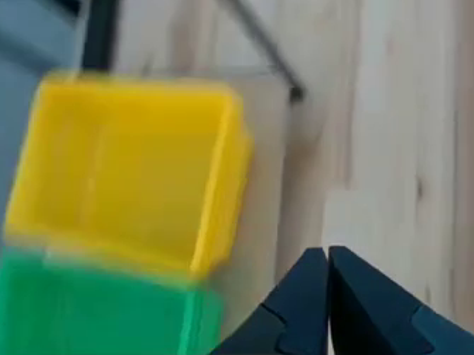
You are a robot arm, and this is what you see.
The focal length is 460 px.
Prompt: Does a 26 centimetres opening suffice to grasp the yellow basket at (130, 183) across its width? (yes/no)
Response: Yes

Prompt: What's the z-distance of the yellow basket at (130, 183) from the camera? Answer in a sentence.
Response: From the viewpoint of this photo, the yellow basket at (130, 183) is 35.0 centimetres away.

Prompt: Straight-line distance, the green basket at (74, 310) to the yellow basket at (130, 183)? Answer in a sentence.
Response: The Euclidean distance from the green basket at (74, 310) to the yellow basket at (130, 183) measures 10.3 centimetres.

